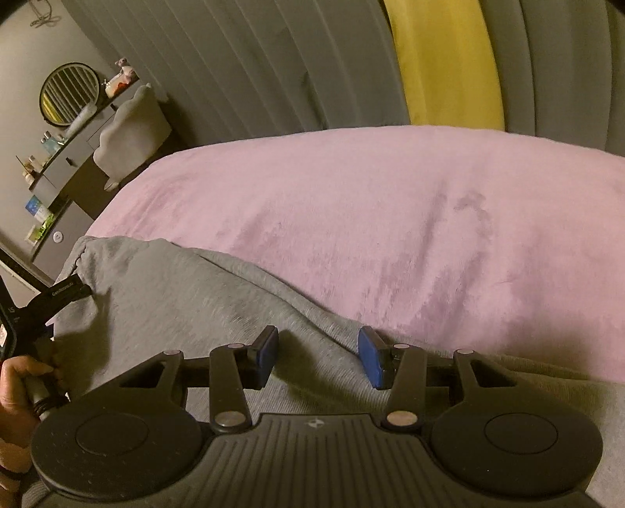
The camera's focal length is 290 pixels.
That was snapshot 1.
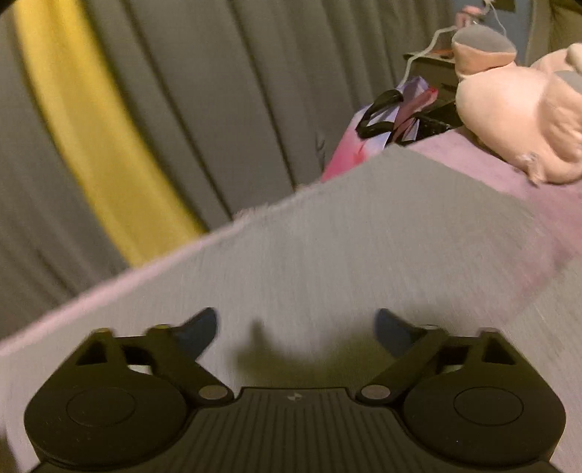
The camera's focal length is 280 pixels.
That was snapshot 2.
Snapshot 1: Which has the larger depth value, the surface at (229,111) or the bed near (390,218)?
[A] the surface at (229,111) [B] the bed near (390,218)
[A]
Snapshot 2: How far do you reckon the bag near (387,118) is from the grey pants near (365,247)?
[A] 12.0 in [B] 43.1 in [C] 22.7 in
[C]
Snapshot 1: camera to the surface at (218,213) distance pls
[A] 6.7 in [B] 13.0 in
[B]
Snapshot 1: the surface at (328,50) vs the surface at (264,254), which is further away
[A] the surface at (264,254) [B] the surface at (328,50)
[B]
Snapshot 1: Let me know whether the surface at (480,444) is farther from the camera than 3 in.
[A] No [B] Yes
[A]
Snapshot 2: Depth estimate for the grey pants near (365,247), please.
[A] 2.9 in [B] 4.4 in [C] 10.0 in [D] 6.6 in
[C]
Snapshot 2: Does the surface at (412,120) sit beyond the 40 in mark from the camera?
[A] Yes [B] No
[B]
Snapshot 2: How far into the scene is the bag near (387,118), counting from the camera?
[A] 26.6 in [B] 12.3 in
[A]
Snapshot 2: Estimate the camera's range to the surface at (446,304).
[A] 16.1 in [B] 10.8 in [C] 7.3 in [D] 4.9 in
[C]
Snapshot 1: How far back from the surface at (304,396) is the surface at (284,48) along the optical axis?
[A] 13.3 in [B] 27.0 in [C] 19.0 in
[B]
